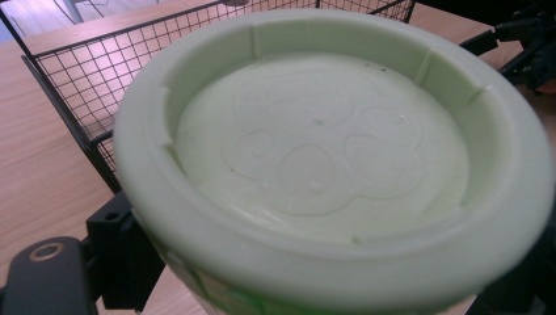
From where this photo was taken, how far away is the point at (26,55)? The point at (26,55) sits about 23.0 cm away.
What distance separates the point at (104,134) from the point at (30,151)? 17.0 cm
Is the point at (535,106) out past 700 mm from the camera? No
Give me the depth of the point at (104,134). Around 16.0 cm.
